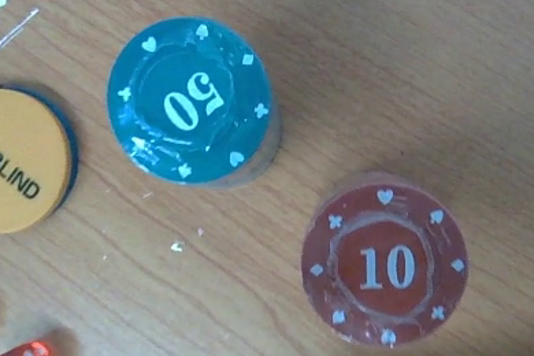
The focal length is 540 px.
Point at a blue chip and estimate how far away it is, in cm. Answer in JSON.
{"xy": [189, 99], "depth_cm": 12.4}
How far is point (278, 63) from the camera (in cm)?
17.9
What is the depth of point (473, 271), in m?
0.176
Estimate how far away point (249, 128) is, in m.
0.125
